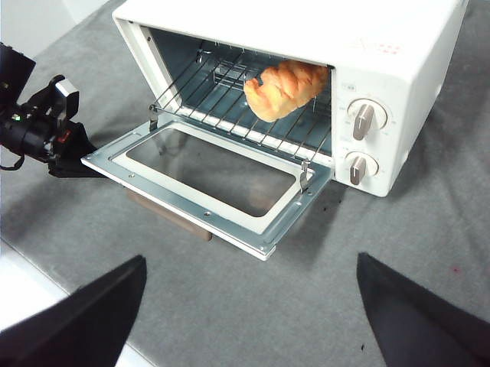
How much should the end effector move right or left, up or down, and forward or back to get to the oven at <321, 46>? I need it in m. Number only. Positive means left and up and forward.
Answer:
[-0.063, 0.074, 0.229]
